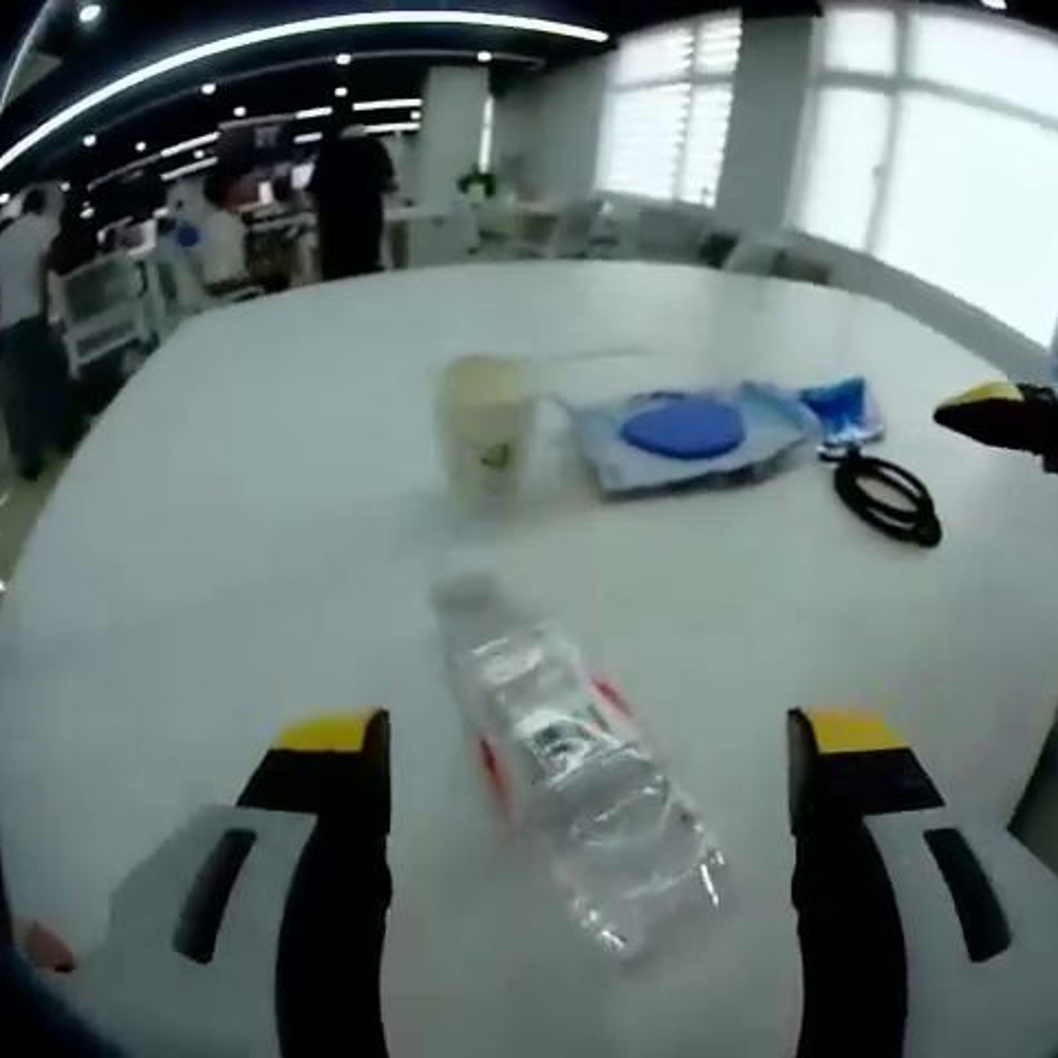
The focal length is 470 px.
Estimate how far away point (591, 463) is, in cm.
33.6
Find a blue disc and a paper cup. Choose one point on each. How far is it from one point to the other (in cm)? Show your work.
Blue disc: pixel (691, 428), depth ≈ 36.2 cm
Paper cup: pixel (486, 391), depth ≈ 25.2 cm
Gap across the image ≈ 14.0 cm
Depth gap = 36.2 - 25.2 = 11.0 cm
Straight-line distance = √(gap across the image² + depth gap²) = √(14.0² + 11.0²) = 17.8 cm
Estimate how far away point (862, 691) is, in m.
0.205
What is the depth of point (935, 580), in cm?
27.6
